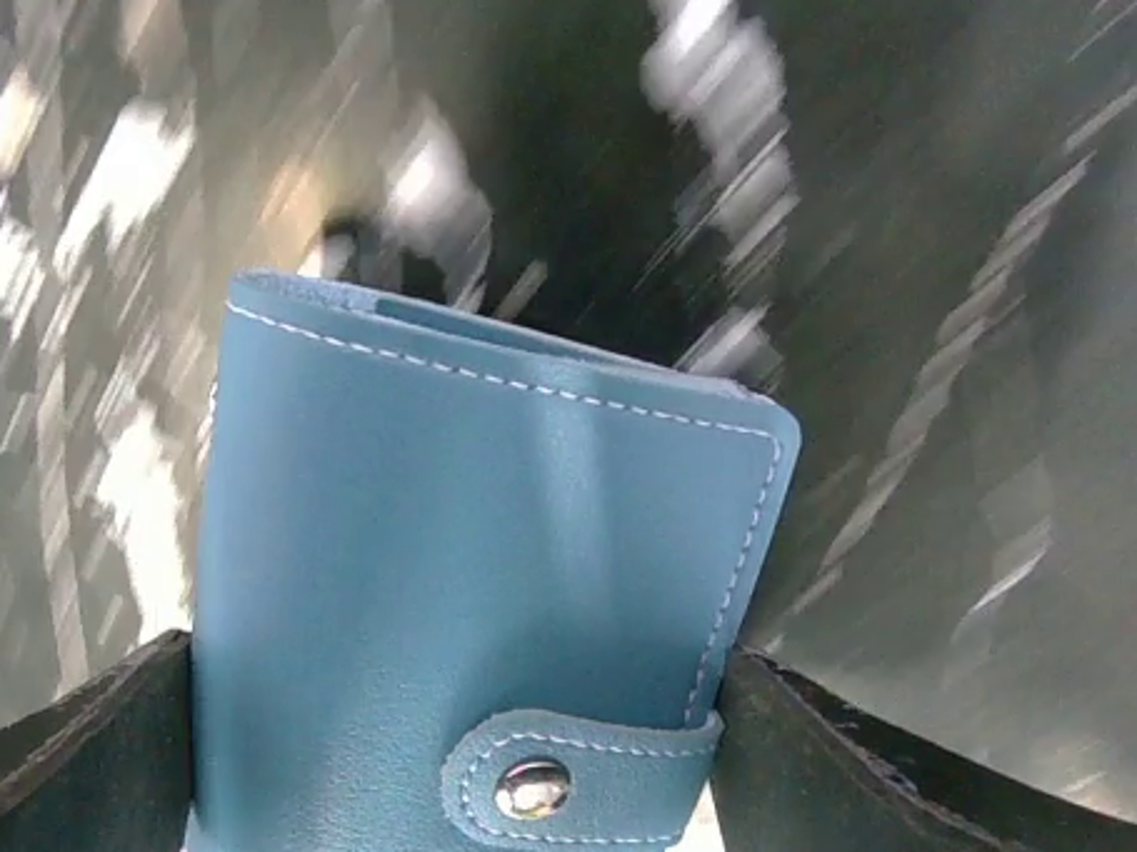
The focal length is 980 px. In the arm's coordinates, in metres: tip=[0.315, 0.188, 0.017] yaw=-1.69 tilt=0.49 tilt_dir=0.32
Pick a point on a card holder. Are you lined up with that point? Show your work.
Card holder: pixel (483, 543)
Spot straight below the gripper: (455, 662)
Offset right in the image: about 0.008 m
Offset up in the image: about 0.028 m
Image right, in the arm's axes = (cos(yaw), sin(yaw)) = (cos(-1.69), sin(-1.69)) = (-0.119, -0.993)
Image up, in the arm's axes = (-sin(yaw), cos(yaw)) = (0.993, -0.119)
Move = offset right * image right + offset up * image up = 0.008 * (-0.119, -0.993) + 0.028 * (0.993, -0.119) = (0.027, -0.011) m
New position = tip + move = (0.315, 0.188) + (0.027, -0.011) = (0.342, 0.177) m
Distance to move = sqrt(0.027^2 + (-0.011)^2) = 0.029 m
Lined up (within 0.02 m)? 0.029 >= 0.02, so no
